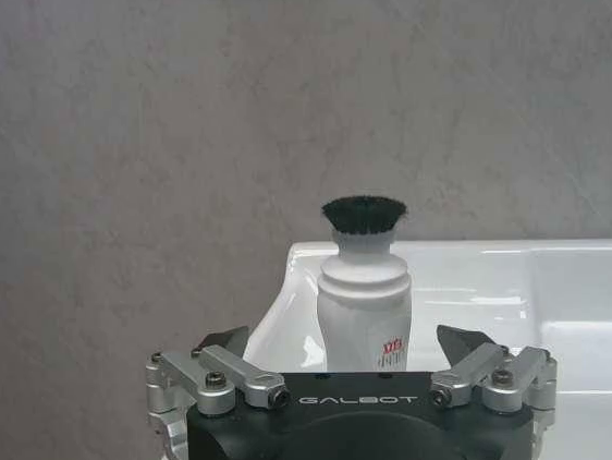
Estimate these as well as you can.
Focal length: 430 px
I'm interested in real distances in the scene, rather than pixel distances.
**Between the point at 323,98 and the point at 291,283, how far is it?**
0.171 meters

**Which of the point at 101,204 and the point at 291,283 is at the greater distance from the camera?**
the point at 101,204

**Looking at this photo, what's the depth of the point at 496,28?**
0.352 meters

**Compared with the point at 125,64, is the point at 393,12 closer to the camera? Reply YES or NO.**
YES

